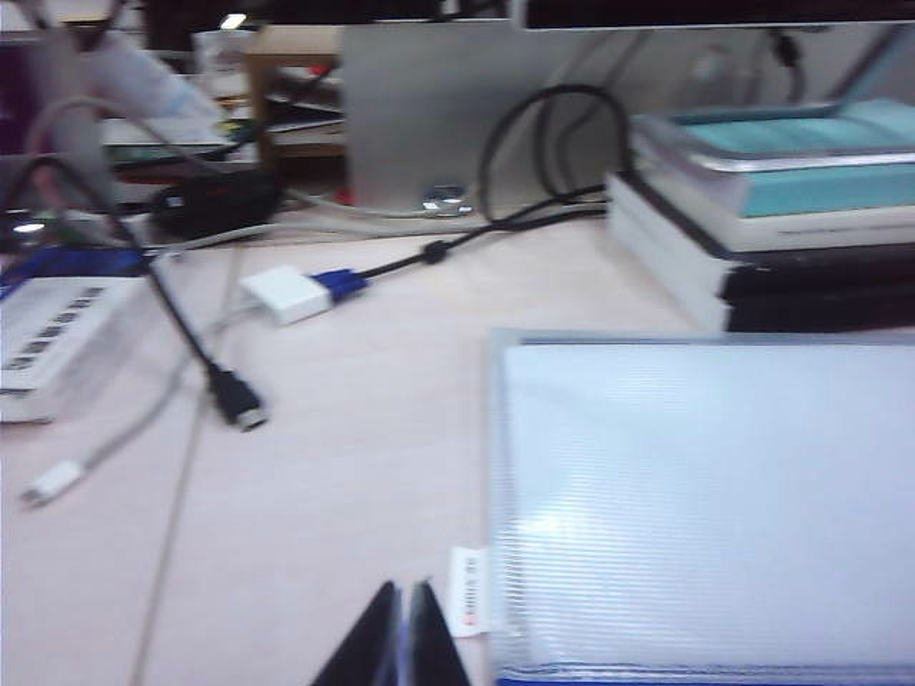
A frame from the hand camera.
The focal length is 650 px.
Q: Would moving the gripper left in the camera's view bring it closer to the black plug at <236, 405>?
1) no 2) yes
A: 2
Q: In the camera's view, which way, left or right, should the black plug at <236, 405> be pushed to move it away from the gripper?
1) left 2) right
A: 1
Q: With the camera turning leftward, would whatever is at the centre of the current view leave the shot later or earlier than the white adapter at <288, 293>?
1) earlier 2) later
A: 1
